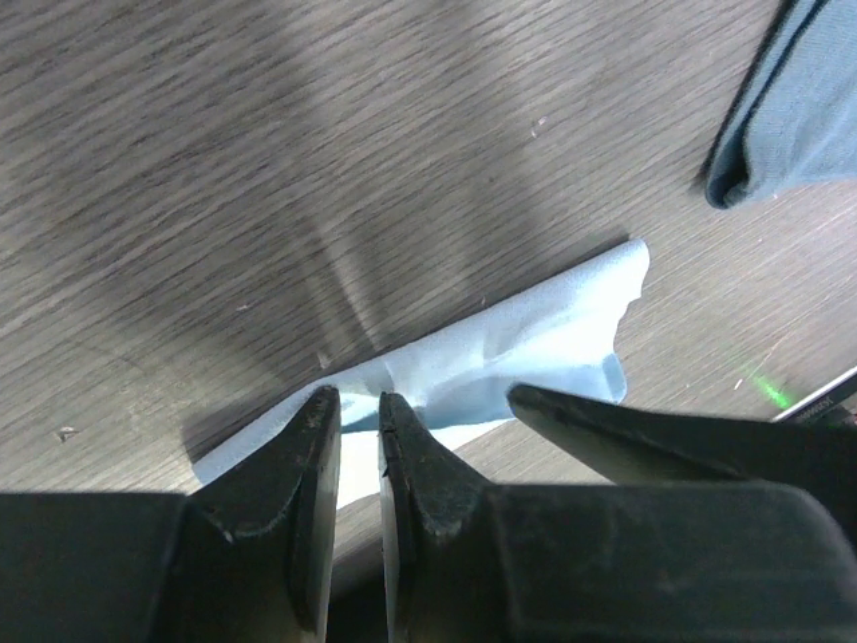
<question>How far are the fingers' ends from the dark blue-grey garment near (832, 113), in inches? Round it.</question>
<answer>6 inches</answer>
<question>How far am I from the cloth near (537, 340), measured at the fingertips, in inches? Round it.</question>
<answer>2 inches</answer>
